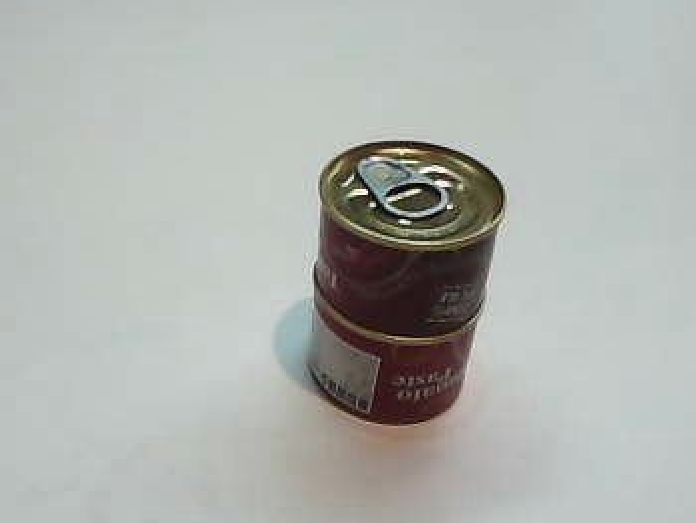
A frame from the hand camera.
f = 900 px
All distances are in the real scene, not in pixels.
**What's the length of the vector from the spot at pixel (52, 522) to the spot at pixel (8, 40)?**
31.6 centimeters

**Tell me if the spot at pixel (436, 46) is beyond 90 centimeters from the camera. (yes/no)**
no

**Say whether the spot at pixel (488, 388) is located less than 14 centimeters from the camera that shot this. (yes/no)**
no

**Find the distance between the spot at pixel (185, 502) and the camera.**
26.3 centimeters

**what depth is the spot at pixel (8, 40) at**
47.9 centimeters

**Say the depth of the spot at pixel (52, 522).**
25.2 centimeters

